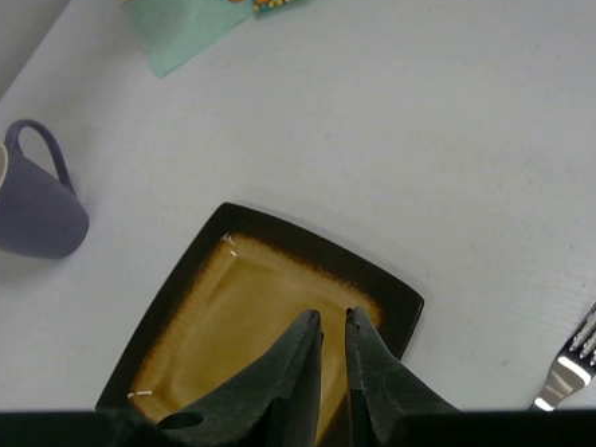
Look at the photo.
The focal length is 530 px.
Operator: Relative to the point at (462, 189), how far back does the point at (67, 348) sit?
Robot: approximately 3.7 inches
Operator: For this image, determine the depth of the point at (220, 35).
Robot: approximately 22.4 inches
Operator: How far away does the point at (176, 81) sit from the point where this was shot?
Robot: approximately 22.3 inches
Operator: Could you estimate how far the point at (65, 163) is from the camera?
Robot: approximately 21.0 inches
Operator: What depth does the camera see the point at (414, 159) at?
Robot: approximately 16.1 inches
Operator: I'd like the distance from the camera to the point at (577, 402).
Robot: approximately 11.5 inches
